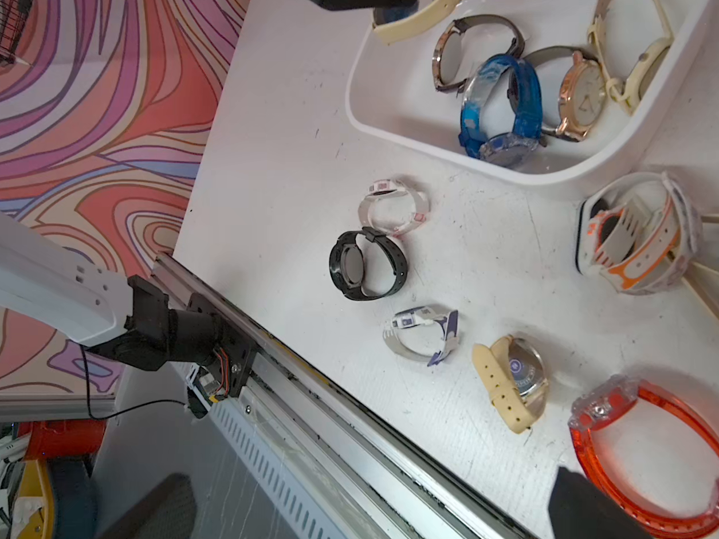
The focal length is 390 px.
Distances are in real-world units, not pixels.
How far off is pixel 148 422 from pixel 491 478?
578 millimetres

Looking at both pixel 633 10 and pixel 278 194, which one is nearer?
pixel 633 10

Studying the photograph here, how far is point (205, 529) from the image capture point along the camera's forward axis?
18.45 inches

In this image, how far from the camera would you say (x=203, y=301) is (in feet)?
1.891

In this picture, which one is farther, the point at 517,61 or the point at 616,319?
the point at 517,61

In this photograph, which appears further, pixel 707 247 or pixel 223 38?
pixel 223 38

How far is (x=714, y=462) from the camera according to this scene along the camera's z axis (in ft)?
0.613

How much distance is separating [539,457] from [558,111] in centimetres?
22.7

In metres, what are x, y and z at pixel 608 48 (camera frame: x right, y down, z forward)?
(0.174, -0.143, 0.259)

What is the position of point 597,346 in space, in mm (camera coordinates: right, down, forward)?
(151, 45, 233)

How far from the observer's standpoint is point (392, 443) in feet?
1.061

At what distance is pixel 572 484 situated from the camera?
9.6cm

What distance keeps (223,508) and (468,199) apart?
422mm

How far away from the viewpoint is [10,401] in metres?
0.655

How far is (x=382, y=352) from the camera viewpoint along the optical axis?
13.69 inches

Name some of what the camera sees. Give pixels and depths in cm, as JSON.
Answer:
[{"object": "cream watch", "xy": [631, 32], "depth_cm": 25.1}, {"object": "black watch", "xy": [366, 264], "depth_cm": 38.1}, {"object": "blue watch", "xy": [501, 98], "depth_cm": 31.4}, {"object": "orange watch", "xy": [661, 460], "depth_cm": 20.1}, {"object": "desk", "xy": [291, 109], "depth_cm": 53.5}]

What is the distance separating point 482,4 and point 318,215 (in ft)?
0.824

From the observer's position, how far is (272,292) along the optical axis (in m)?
0.481
